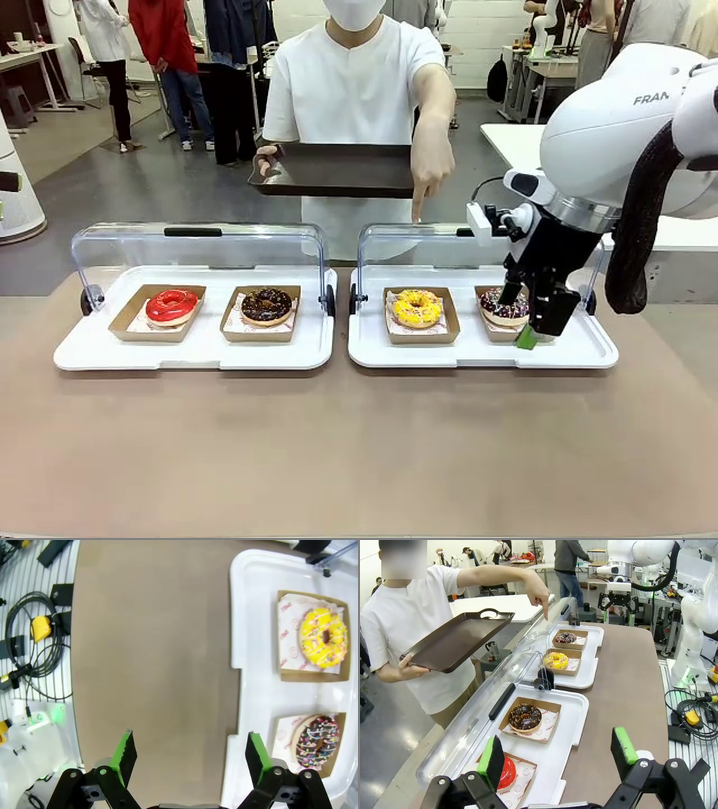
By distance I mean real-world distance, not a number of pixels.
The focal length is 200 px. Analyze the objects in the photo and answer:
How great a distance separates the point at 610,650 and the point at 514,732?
54.0 centimetres

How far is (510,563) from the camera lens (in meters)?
3.290

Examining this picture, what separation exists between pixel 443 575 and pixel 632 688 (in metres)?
0.783

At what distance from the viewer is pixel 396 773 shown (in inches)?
51.28

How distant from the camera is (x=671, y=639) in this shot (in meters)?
2.022

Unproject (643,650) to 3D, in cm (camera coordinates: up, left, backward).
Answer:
(11.5, -46.3, -80.7)

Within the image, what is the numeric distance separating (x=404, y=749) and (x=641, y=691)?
6.272ft

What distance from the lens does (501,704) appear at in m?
0.369

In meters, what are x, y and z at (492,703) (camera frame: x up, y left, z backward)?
(-0.052, 0.091, -0.393)

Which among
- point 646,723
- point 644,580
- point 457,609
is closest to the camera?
point 646,723

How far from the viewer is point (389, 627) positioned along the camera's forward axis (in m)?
0.485

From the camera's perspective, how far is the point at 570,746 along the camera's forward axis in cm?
47.8

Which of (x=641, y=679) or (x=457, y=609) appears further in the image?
(x=457, y=609)

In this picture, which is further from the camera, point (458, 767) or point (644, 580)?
point (644, 580)

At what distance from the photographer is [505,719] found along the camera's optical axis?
21.88 inches

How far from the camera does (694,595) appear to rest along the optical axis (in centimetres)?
166.1

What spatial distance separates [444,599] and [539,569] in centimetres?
251.4

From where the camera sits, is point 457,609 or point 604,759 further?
point 457,609

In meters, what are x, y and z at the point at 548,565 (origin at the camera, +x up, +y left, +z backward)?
(1.801, -0.154, -2.913)

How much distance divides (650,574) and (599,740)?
2181 millimetres

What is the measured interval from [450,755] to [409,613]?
464mm

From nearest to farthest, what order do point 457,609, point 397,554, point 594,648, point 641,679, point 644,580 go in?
1. point 397,554
2. point 641,679
3. point 594,648
4. point 457,609
5. point 644,580

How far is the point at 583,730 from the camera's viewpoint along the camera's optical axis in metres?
0.537
